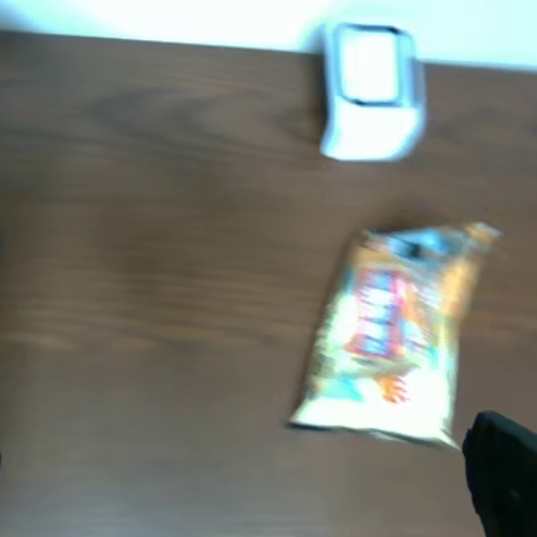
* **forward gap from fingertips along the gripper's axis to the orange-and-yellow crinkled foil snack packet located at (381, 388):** 25.6 cm
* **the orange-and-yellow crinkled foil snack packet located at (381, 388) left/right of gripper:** right
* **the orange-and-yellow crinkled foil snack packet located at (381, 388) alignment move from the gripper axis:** right 13.1 cm and down 20.1 cm
